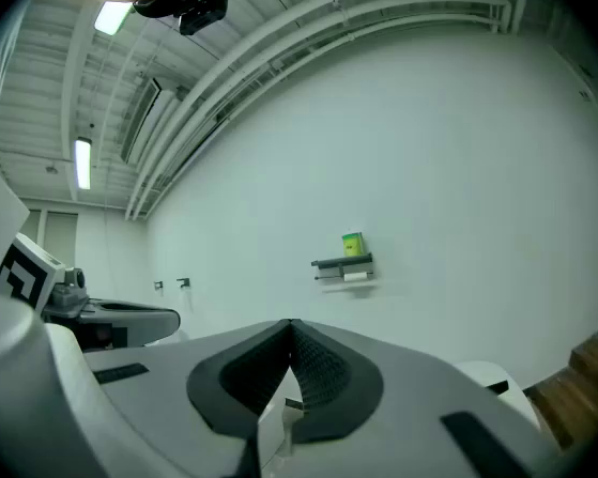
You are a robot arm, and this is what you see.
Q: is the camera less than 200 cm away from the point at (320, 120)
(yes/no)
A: Yes
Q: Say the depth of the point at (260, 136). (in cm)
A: 115.4 cm
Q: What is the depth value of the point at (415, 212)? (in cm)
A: 67.1 cm
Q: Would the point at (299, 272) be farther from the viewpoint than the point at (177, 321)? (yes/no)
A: Yes
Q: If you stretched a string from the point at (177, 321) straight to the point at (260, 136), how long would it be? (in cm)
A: 137.8 cm
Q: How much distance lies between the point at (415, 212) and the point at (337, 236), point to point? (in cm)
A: 40.6 cm
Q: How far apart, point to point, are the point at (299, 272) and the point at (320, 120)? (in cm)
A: 98.5 cm
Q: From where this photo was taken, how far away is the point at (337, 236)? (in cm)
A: 85.2 cm
